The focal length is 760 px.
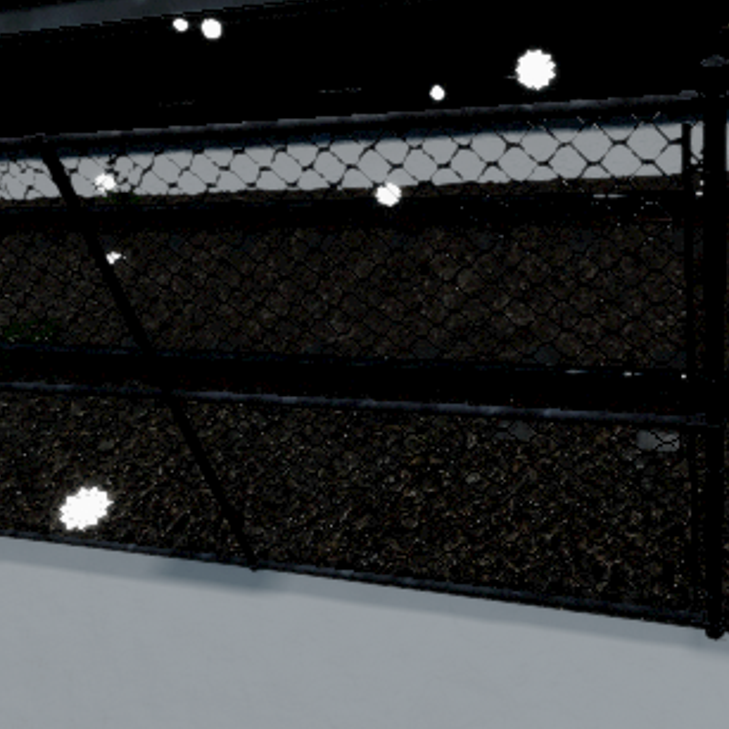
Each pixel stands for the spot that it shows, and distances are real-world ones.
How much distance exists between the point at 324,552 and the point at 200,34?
634 centimetres

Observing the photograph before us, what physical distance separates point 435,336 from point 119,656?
7.70 ft

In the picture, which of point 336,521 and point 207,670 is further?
point 336,521

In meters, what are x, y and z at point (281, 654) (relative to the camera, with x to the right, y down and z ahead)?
(-0.30, 1.19, 3.37)

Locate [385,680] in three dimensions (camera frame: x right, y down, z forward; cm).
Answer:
(12, 123, 311)

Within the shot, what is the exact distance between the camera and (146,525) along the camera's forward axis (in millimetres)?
4223

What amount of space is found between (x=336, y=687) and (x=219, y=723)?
45 cm

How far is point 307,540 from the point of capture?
3804mm

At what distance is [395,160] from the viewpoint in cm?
742

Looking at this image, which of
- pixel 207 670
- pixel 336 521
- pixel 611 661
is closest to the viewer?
pixel 611 661

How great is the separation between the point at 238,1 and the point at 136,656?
6.29 m

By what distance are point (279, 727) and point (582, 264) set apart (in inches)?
132

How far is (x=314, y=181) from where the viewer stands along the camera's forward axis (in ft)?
24.9

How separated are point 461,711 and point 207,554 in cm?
148

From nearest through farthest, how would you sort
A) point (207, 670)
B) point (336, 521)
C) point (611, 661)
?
point (611, 661), point (207, 670), point (336, 521)

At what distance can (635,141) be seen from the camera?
6.46 metres

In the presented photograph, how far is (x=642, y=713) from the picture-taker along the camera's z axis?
268 cm

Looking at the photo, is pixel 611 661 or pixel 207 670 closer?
pixel 611 661

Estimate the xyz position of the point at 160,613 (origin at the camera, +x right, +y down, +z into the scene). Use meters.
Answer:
(-0.87, 1.11, 3.77)

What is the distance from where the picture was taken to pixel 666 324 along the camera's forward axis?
4.23 m

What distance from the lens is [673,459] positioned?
11.1 feet

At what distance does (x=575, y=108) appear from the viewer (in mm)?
1791
